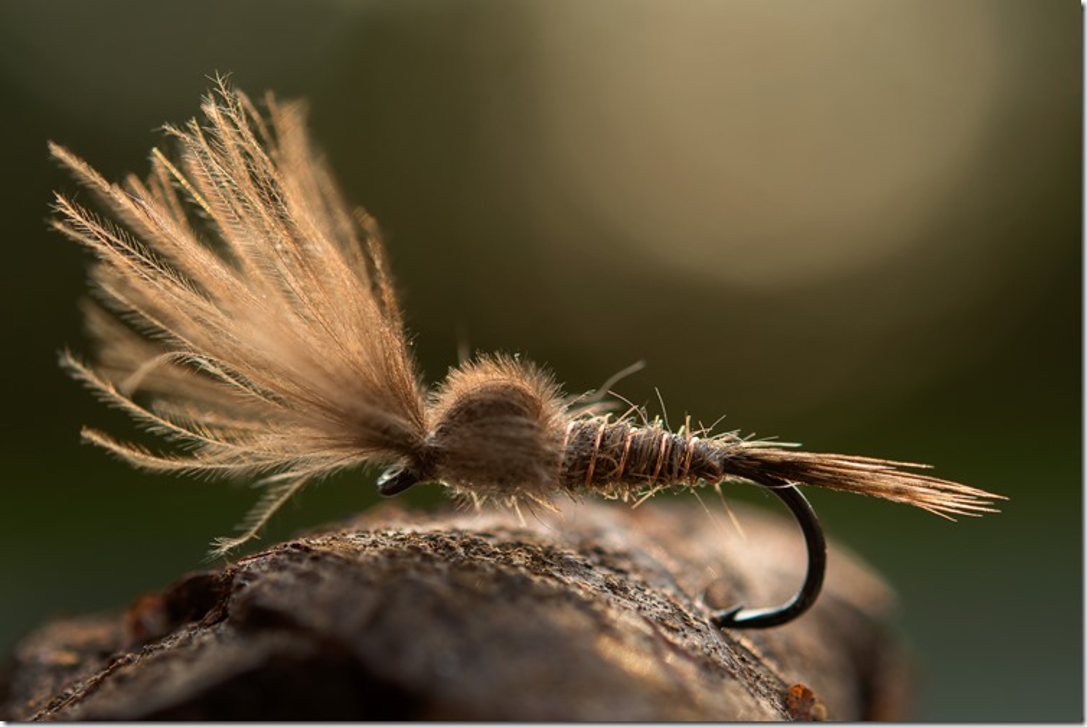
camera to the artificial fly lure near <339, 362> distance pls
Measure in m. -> 0.028
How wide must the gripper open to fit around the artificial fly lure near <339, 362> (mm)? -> 8
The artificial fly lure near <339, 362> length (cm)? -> 2.2
